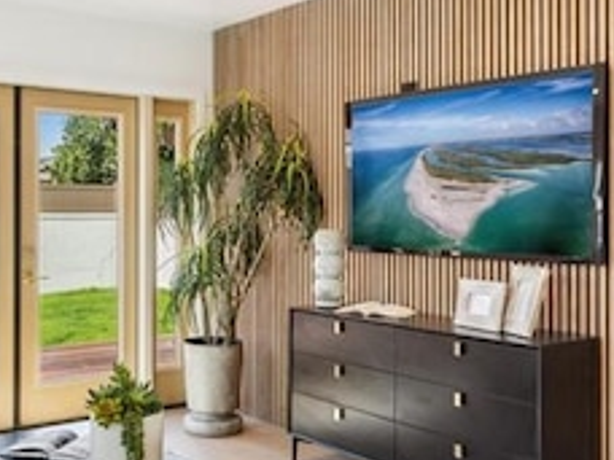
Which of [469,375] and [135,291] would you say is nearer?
[469,375]

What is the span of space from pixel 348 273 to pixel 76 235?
5.54ft

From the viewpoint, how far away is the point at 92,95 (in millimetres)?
5056

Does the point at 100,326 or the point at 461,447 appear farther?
the point at 100,326

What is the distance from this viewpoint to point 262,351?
5243 millimetres

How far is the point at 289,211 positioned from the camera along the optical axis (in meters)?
4.82

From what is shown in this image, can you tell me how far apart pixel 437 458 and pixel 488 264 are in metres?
0.90

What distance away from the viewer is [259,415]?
5.27 meters

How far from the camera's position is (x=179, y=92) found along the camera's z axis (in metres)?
5.39

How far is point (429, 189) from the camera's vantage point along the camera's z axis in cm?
414

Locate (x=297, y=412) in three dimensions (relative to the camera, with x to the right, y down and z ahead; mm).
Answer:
(-67, 942, 4356)

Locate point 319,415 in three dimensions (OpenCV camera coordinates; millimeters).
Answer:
(41, 925, 4229)

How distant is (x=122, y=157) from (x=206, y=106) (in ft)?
2.23

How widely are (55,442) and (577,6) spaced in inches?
106

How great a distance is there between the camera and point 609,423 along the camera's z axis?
3531mm

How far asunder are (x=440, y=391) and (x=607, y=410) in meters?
0.64

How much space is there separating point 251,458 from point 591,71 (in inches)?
97.7

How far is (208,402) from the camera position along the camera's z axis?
4.92 metres

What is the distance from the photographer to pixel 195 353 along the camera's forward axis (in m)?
4.93

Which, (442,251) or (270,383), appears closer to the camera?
(442,251)

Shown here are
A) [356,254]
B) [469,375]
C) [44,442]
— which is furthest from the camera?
[356,254]

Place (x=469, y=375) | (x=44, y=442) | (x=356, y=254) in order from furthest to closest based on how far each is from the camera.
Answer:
(x=356, y=254), (x=469, y=375), (x=44, y=442)

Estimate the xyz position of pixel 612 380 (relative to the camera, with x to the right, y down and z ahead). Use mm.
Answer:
(1184, 598, 3528)
